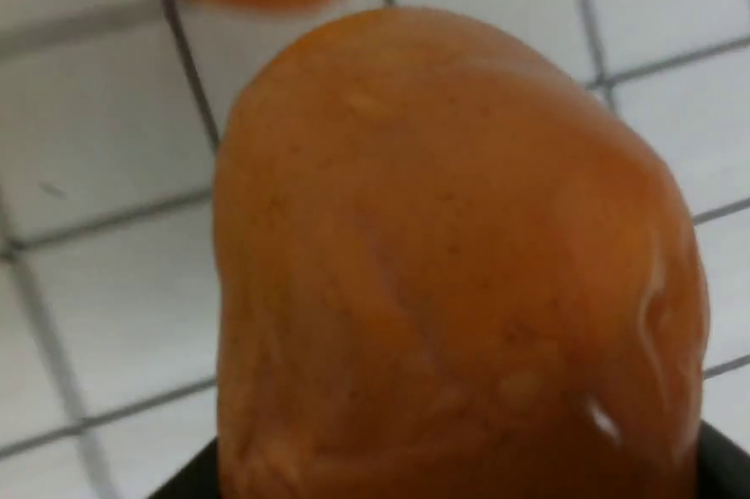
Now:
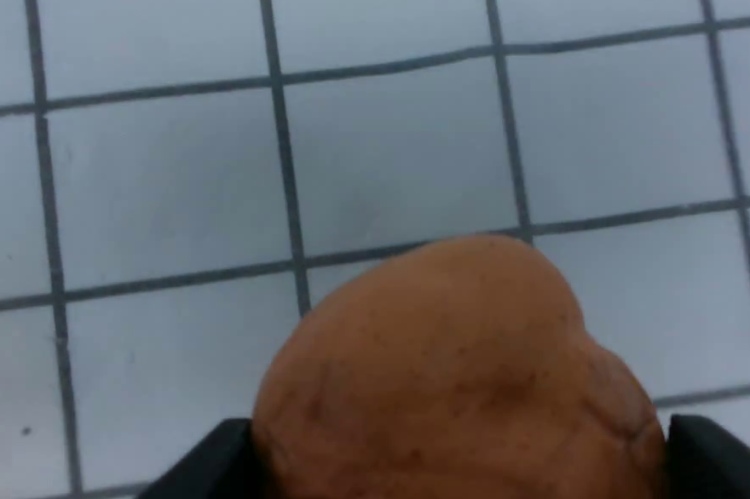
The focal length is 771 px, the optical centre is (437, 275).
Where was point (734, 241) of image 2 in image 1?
out of view
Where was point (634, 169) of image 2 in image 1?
out of view
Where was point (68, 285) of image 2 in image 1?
out of view
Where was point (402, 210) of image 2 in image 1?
out of view
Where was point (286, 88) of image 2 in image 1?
out of view
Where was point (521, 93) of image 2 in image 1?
out of view
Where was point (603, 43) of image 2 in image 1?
out of view
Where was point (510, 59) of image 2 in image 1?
out of view
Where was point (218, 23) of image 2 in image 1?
out of view
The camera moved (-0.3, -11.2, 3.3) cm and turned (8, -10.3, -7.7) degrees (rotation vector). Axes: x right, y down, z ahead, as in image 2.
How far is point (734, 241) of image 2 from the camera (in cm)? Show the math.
Same point in image 1: out of view, so can't triangulate
Depth ≈ 22.5 cm
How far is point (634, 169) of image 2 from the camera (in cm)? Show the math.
Same point in image 1: out of view, so can't triangulate
Depth ≈ 22.6 cm
